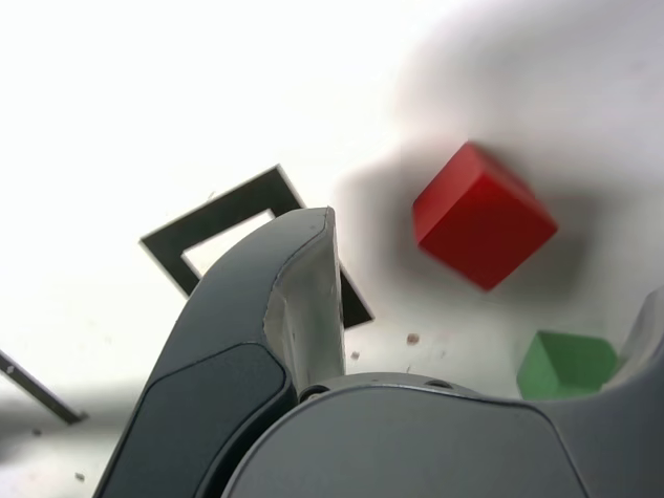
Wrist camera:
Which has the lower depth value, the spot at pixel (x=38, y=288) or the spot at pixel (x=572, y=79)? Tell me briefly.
The spot at pixel (x=572, y=79) is nearer.

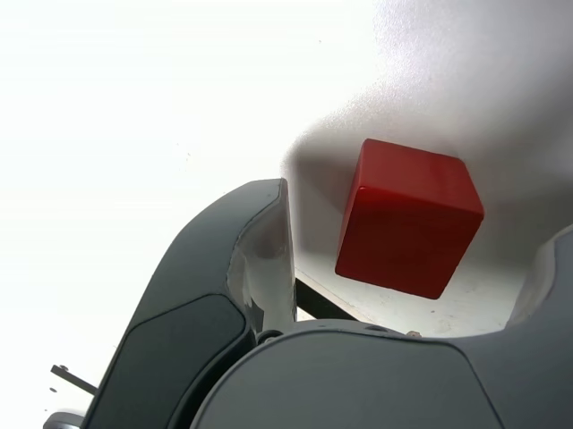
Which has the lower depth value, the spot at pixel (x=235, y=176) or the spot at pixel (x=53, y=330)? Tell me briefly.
The spot at pixel (x=235, y=176) is nearer.

